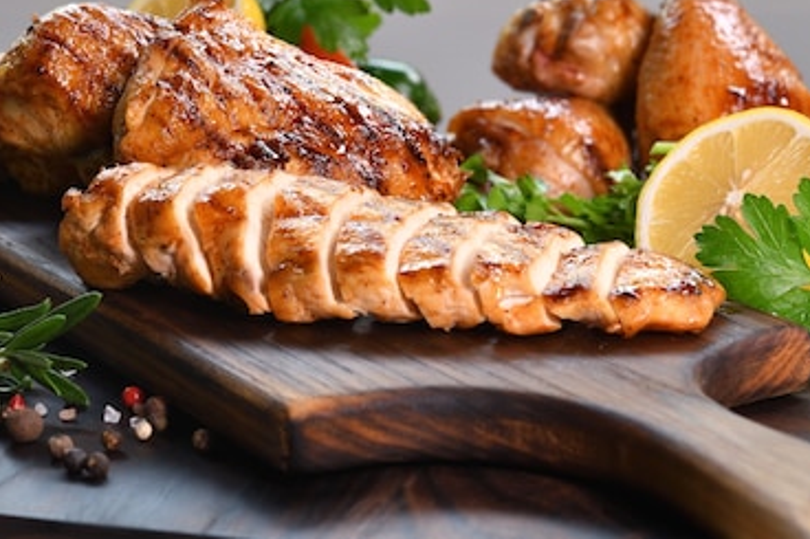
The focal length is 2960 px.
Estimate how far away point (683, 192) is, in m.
0.878
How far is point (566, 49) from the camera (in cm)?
97.6
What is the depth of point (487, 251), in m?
0.777
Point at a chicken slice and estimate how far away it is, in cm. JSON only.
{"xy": [311, 243], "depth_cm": 77.8}
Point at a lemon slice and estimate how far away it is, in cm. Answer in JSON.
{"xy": [734, 174], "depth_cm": 87.9}
